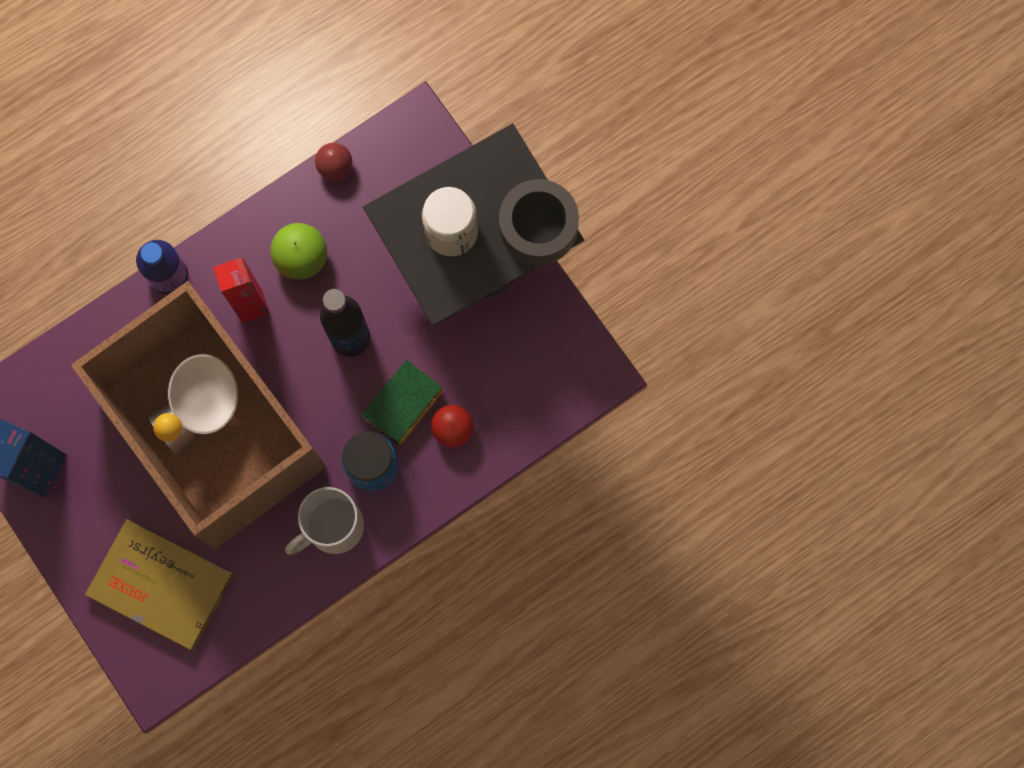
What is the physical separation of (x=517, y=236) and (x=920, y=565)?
1.24 metres

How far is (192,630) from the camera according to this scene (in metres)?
2.54

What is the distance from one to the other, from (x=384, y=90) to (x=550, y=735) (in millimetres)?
1285

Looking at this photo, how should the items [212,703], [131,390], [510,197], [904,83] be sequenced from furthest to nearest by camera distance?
[904,83], [212,703], [131,390], [510,197]

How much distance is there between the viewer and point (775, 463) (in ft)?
10.95

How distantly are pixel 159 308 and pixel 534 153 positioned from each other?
1.16 meters

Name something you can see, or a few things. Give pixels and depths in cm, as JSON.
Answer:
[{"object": "box", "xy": [28, 459], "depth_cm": 246.7}, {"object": "bottle", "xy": [344, 324], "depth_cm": 249.0}]

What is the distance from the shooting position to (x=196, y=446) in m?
2.62

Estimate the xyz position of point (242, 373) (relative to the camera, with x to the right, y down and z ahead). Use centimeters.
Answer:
(-40.1, -1.6, 264.2)

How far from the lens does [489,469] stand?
2613mm

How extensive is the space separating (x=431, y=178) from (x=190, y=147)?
108.0 cm

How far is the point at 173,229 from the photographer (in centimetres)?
343.8

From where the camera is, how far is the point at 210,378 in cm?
256.5

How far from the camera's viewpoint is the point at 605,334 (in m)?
2.65

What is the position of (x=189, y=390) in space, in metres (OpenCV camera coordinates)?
(-0.462, 0.009, 2.543)

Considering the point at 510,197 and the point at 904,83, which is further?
the point at 904,83

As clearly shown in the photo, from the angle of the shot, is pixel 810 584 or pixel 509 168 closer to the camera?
pixel 509 168

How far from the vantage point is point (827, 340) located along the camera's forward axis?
133.20 inches
